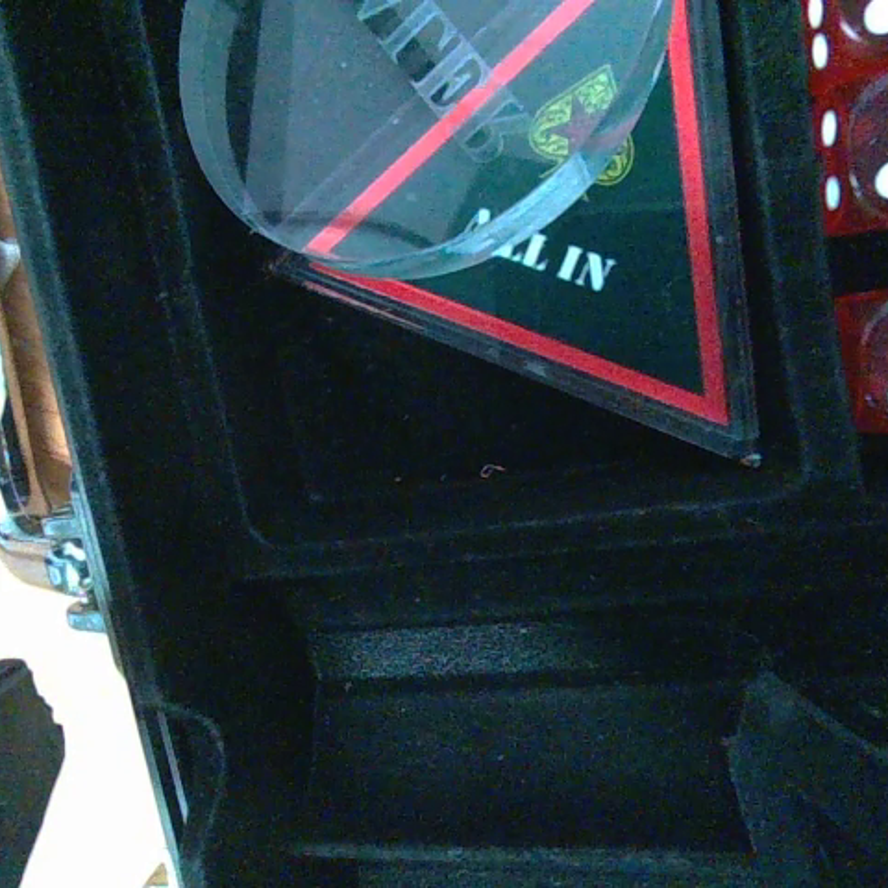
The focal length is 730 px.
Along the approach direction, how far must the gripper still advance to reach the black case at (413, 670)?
Approx. 1.8 cm.
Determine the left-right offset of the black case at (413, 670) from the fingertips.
Right by 0.3 cm.
